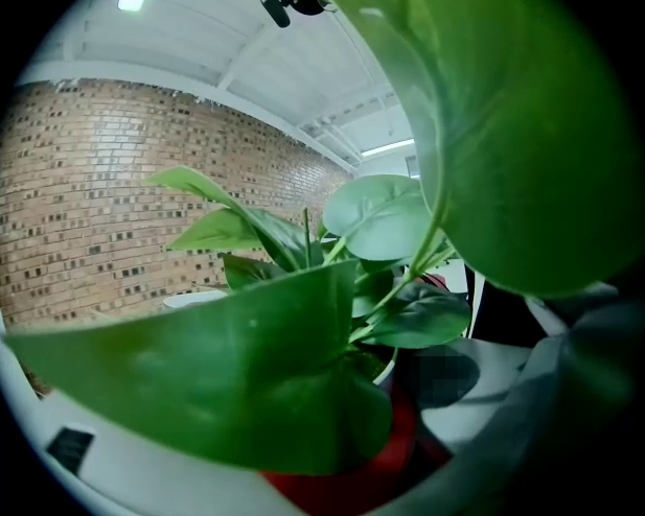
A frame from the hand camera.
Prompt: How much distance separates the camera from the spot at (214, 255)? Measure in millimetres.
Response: 1362 mm

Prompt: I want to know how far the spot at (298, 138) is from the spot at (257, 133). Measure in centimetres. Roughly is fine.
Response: 96 cm

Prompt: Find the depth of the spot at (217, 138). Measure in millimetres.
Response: 1320 mm

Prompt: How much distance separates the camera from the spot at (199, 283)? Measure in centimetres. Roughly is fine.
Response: 123 cm

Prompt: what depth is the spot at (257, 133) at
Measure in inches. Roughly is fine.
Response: 69 in

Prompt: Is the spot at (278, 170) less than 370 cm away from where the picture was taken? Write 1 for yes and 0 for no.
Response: 1

